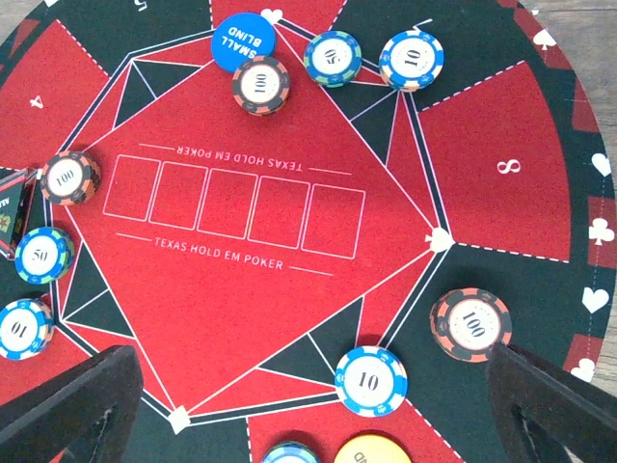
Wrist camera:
Q1. With image x growing to the right, if the target is the blue disc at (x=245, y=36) and the gripper is at the blue-and-white chip at (x=371, y=376), is the error (target x minus gripper x) negative or positive?
A1. Negative

Q2. If your gaze crosses the photo side to side and lands on the blue disc later than the blue-and-white chip at (x=371, y=376), which edge is it heading toward, left or right?
A2. Left

